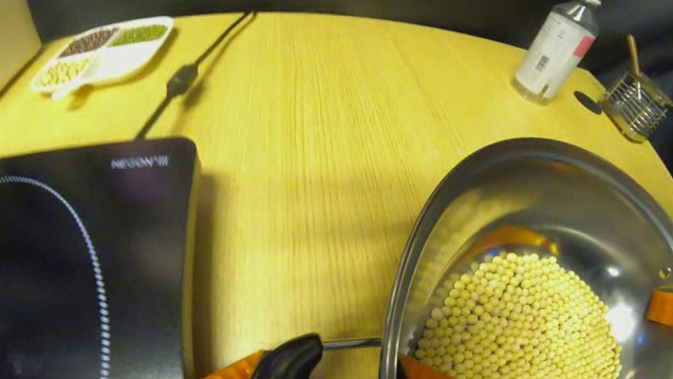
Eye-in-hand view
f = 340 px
Q1. Is the distance from the camera to the pot at pixel 558,246 greater than the distance to point 241,374?
A1. Yes

Q2. Which one's further back, the worktop at pixel 310,148 or point 284,16?
A2. Point 284,16

Q3. Taking 10 centimetres as the threshold, is point 414,126 beyond it from the camera?
A3. Yes

Q4. which is nearer, point 322,167 or point 361,105
A4. Point 322,167

Q5. Tell me how far into the scene point 91,87 sits, measured from the camera. Give it in centimeters.
A5. Around 24 centimetres

Q6. Straight-line distance, the pot at pixel 558,246 to the worktop at pixel 310,148, in centimeters?
A6. Around 19 centimetres

Q7. I want to know how far point 470,329 is from the camera. Give it in centimeters.
A7. Around 16 centimetres

Q8. Any idea how far point 284,16 is from point 470,329, in centimeters?
A8. Around 40 centimetres

